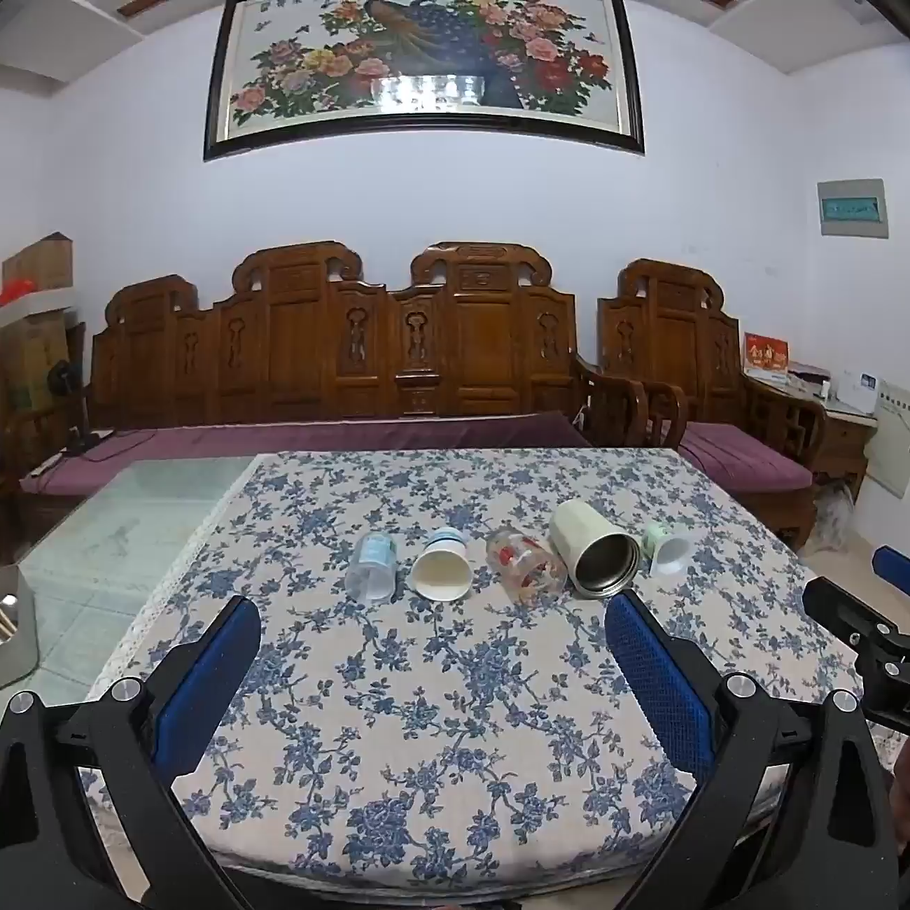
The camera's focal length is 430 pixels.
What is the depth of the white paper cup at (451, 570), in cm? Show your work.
Physical size ≈ 7.0 cm
Edge pixels: (422, 552), (472, 583)
Apparent size = √((472 - 422)² + (583 - 552)²) = 59 px
Distance = focal length · physical size / apparent size = 430 · 7.0 / 59 = 51.0 cm
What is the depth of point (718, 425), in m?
1.449
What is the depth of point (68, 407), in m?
1.341
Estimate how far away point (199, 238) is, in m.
1.385
